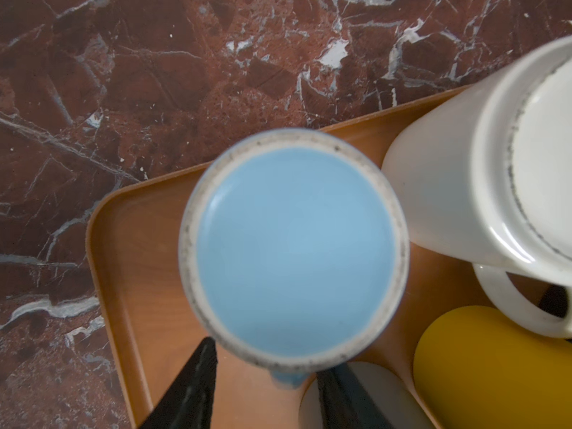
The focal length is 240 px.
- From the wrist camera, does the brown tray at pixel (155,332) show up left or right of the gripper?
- Left, judging by the image.
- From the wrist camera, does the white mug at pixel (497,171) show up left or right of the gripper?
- Right, judging by the image.
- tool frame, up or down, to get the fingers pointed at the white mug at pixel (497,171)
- You'd move up.
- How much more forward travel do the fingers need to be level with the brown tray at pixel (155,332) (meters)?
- About 0.06 meters, forward only.
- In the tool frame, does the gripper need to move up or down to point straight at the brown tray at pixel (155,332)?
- Move the gripper down.
